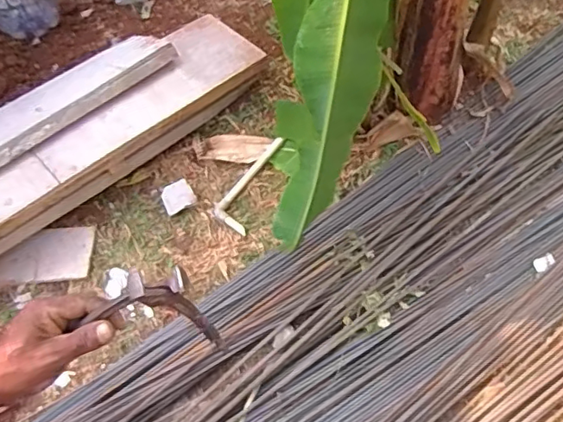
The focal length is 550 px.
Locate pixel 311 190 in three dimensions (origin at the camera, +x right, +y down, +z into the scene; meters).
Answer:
(0.070, -0.048, 1.302)

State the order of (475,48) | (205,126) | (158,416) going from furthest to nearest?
(205,126) → (475,48) → (158,416)

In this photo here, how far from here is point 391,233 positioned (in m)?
1.527

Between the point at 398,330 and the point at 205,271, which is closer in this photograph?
the point at 398,330

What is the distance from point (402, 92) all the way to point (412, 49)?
0.119 metres

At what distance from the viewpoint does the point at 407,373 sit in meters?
1.398

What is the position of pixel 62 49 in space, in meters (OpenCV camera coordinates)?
(-0.943, -0.694, 2.377)

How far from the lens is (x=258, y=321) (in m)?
1.455

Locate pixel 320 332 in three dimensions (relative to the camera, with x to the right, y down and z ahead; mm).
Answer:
(103, 318, 1447)

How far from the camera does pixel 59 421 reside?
4.573 feet

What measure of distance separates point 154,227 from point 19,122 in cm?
53.1

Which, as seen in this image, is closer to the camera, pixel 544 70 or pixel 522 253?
pixel 522 253

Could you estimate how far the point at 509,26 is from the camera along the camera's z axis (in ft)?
6.350

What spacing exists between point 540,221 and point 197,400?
41.72 inches

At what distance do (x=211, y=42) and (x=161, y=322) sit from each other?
3.218ft

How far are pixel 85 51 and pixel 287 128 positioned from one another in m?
1.097

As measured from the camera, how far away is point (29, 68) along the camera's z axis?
7.593 ft

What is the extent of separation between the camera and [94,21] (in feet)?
8.046

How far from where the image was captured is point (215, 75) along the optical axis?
1.921 meters

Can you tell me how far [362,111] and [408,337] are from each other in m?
0.604

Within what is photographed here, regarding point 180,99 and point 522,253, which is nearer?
point 522,253

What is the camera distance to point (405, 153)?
5.368 ft

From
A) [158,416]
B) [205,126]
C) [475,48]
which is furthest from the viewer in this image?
[205,126]
